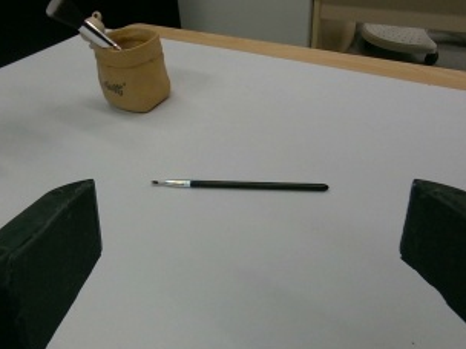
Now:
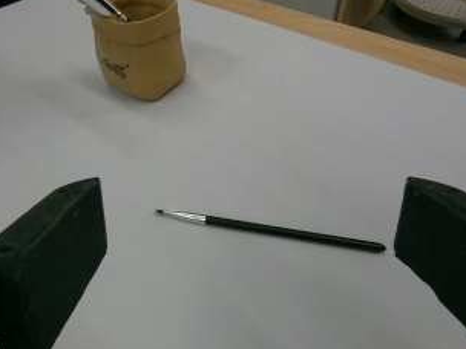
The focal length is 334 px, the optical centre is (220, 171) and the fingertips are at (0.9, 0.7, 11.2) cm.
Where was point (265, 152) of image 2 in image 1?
[238, 136]
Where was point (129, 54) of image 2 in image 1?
[125, 75]
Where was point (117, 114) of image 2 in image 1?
[117, 124]
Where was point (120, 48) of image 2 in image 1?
[117, 71]
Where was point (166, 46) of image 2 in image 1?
[153, 67]
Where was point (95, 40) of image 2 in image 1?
[98, 68]
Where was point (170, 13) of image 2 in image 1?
[154, 41]
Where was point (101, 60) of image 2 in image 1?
[103, 83]
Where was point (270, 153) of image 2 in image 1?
[242, 137]
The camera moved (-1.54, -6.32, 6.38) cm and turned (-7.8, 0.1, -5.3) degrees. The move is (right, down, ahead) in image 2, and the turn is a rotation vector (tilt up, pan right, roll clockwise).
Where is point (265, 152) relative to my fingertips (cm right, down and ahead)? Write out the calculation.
Same point in image 1: (238, 136)
Lens distortion: small
With the camera's turn undone = (238, 136) rotated by (7.8, -0.1, 5.3) degrees = (243, 91)
Disparity in y = 91 − 152 = -61 px
Pixels from centre = 91 − 171 = -80 px
Depth = (focal length × move down − pixels from centre × move ahead) ÷ disparity = (334 × (-6.32) − (-80) × 6.38) ÷ (-61) = (-2110.88 − (-510.4)) ÷ (-61) = -1600.48 ÷ (-61) = 26.2 cm
Right of the camera = (x − centre x) × depth ÷ focal length = (265 − 220) × 26.2 ÷ 334 = 3.5 cm
Down from the camera = (y − centre y) × depth ÷ focal length = (152 − 171) × 26.2 ÷ 334 = -1.5 cm
Offset = (right, down, depth) − fingertips = (3.5, -1.5, 26.2) − (0.9, 0.7, 11.2) = (2.6, -2.2, 15.0) cm
Between the fingers? no
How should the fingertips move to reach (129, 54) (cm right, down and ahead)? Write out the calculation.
Same point in image 1: (125, 75)
Lens distortion: small
With the camera's turn undone = (125, 75) rotated by (7.8, -0.1, 5.3) degrees = (131, 14)
Disparity in y = 14 − 54 = -40 px
Pixels from centre = 14 − 171 = -157 px
Depth = (focal length × move down − pixels from centre × move ahead) ÷ disparity = (334 × (-6.32) − (-157) × 6.38) ÷ (-40) = (-2110.88 − (-1001.66)) ÷ (-40) = -1109.22 ÷ (-40) = 27.7 cm
Right of the camera = (x − centre x) × depth ÷ focal length = (129 − 220) × 27.7 ÷ 334 = -7.5 cm
Down from the camera = (y − centre y) × depth ÷ focal length = (54 − 171) × 27.7 ÷ 334 = -9.7 cm
Offset = (right, down, depth) − fingertips = (-7.5, -9.7, 27.7) − (0.9, 0.7, 11.2) = (-8.4, -10.4, 16.5) cm
Between the fingers? no
